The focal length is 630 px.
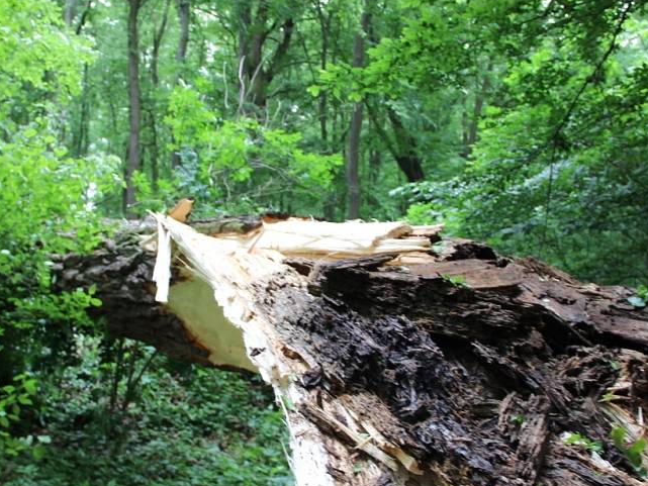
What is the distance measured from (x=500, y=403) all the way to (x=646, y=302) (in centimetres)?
145

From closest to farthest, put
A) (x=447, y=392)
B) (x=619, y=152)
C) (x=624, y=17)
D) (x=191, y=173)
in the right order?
(x=447, y=392) < (x=624, y=17) < (x=619, y=152) < (x=191, y=173)

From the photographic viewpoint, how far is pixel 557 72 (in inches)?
221

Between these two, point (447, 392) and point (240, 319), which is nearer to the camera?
point (447, 392)

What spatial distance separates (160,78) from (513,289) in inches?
823

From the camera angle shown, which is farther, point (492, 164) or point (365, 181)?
point (365, 181)

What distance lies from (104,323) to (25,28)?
8.58ft

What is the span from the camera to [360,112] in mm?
11517

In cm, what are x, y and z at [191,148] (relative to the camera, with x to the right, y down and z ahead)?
(-164, -118, 791)

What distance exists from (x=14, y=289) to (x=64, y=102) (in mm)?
2120

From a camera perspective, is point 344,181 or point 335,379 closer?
point 335,379

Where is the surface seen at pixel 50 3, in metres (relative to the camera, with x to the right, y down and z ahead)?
(-2.44, -2.13, 5.74)

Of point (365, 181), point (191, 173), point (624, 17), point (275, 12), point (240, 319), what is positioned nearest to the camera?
point (240, 319)

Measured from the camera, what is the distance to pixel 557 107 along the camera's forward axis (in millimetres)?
5841

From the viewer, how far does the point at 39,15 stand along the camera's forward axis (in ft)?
19.5

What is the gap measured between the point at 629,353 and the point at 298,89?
13249 mm

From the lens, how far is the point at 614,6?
4.93m

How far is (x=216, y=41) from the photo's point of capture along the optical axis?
1641 cm

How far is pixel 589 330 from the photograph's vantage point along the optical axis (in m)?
2.78

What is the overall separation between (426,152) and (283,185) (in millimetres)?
5005

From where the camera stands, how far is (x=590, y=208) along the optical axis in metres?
5.83

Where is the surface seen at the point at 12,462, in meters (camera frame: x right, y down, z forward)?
(-2.80, 1.98, 5.69)

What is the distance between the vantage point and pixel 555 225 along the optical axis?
5941mm
